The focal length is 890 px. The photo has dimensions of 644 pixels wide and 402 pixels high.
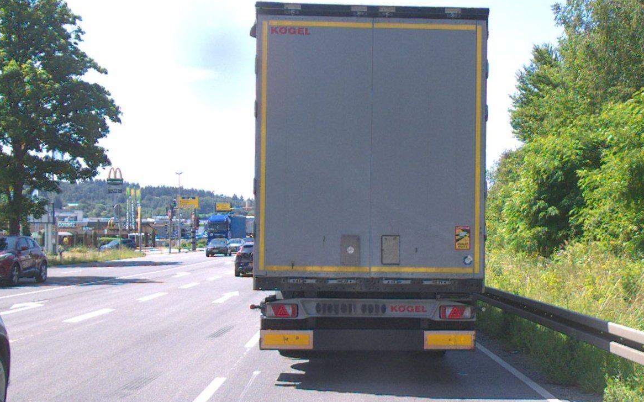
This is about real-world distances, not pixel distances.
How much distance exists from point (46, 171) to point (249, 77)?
51.5 metres

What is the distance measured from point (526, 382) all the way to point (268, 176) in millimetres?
3611

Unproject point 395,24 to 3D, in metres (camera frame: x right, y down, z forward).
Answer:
(0.79, -1.82, 9.71)

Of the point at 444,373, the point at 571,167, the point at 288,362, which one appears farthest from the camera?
the point at 571,167

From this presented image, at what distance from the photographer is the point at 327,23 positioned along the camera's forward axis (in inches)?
383

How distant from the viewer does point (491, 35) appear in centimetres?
978

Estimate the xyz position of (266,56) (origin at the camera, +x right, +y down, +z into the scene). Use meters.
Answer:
(-0.59, -1.48, 9.73)

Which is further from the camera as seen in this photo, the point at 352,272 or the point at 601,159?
the point at 601,159

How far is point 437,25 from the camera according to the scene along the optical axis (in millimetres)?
9706

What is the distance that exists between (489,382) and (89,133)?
159ft

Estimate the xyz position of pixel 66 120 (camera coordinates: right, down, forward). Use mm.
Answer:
(-15215, -4596, 54786)

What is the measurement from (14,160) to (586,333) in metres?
52.0

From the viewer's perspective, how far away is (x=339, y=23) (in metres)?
9.74

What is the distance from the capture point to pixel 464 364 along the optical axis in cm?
1139

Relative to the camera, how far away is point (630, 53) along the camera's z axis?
3639cm

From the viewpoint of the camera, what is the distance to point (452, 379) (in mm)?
9973

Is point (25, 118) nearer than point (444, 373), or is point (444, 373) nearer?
point (444, 373)

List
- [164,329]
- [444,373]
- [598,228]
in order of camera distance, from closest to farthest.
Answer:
[444,373] → [164,329] → [598,228]

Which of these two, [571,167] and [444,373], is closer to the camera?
[444,373]

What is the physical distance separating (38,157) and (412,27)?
54.2 m

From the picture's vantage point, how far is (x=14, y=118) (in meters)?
52.2

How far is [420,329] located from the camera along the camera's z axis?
10.5 m

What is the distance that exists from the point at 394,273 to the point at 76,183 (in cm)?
5594
